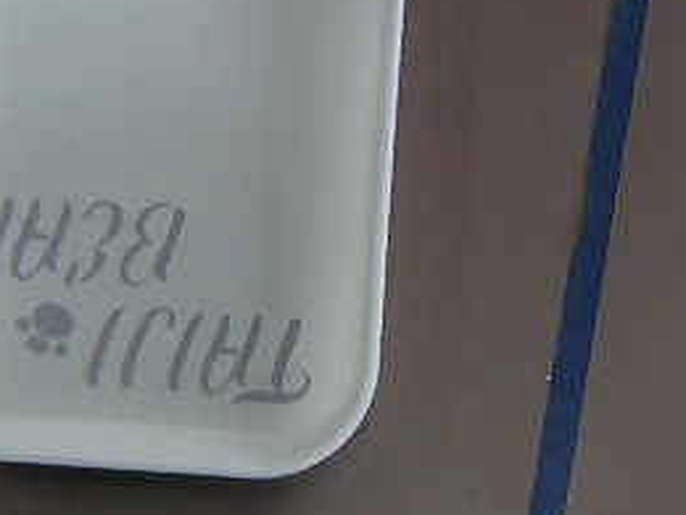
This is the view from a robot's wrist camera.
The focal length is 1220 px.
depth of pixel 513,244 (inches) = 13.8
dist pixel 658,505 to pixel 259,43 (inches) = 7.0
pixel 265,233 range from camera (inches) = 14.0
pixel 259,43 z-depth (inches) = 13.7
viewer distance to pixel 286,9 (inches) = 13.6
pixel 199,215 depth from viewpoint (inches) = 14.0
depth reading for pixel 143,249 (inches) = 14.1
